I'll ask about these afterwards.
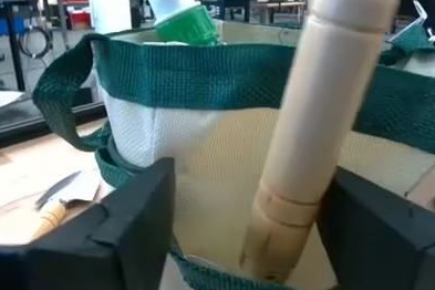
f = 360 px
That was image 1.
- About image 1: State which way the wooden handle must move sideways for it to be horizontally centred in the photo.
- right
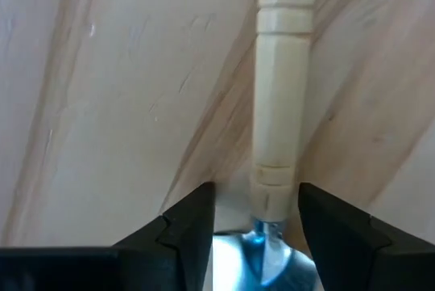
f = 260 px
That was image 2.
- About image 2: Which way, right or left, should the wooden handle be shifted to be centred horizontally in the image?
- left
